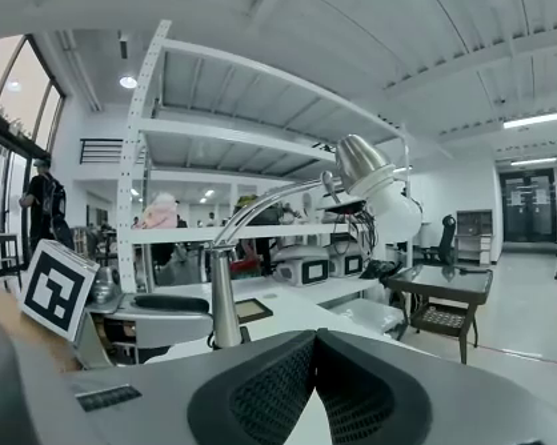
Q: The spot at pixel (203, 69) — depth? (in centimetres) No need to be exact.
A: 91
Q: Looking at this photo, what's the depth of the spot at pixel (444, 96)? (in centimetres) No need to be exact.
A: 196
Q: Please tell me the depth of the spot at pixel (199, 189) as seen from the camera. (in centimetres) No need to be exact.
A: 639
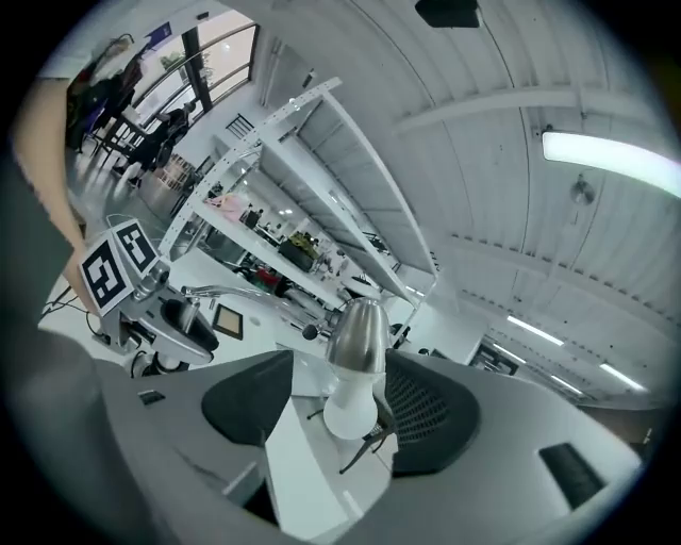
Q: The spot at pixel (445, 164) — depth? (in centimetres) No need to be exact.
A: 140
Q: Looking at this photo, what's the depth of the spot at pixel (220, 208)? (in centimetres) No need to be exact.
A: 67
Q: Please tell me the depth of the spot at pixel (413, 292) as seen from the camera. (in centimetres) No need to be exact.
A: 494
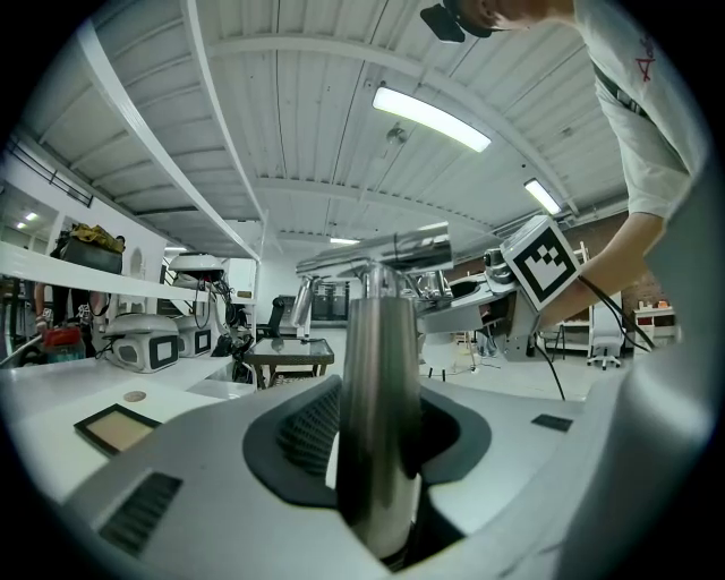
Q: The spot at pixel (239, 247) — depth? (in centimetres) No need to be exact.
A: 111
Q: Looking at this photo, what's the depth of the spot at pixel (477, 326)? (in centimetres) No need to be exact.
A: 16
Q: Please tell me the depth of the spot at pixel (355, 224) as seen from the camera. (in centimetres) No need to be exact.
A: 373
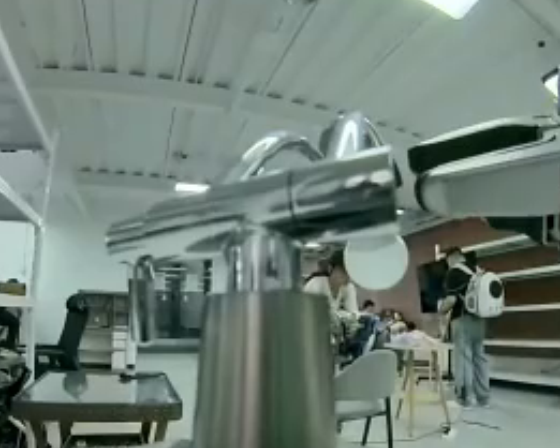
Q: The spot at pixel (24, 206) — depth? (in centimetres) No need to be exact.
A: 115
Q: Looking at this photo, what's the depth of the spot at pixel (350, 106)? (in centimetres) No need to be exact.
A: 300
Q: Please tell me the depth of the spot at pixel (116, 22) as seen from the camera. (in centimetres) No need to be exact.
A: 186
